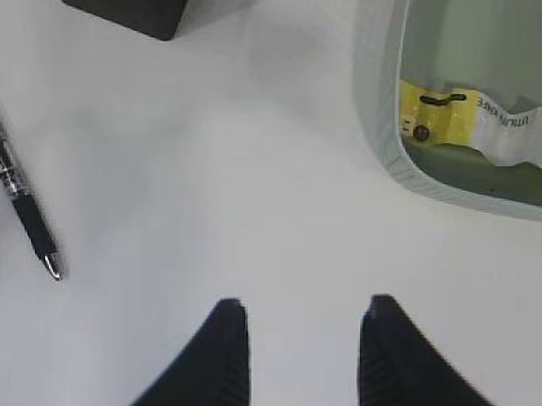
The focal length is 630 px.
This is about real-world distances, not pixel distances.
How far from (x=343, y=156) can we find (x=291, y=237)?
0.207ft

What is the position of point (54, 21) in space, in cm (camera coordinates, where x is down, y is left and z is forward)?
(-11.6, 13.7, 41.0)

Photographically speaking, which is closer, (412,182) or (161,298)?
(412,182)

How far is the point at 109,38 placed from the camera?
0.41 meters

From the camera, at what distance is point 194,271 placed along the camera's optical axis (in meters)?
0.40

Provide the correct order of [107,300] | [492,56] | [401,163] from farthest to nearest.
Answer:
1. [492,56]
2. [107,300]
3. [401,163]

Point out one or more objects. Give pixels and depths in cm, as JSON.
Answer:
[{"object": "green basket", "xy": [389, 92], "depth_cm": 34.5}]

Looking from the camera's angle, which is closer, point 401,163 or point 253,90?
point 401,163

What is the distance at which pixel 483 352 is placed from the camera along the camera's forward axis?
39.7 cm

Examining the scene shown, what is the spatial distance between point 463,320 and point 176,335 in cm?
17.9

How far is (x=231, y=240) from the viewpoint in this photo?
398 mm

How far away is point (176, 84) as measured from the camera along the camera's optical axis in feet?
1.34

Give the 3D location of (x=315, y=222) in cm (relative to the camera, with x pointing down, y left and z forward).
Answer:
(1.2, -2.8, 40.2)

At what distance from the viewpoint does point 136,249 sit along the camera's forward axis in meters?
0.40

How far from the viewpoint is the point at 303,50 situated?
41.7cm

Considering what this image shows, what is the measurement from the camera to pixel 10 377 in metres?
0.38

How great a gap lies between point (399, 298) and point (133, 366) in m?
0.17

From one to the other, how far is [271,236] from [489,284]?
14.3cm
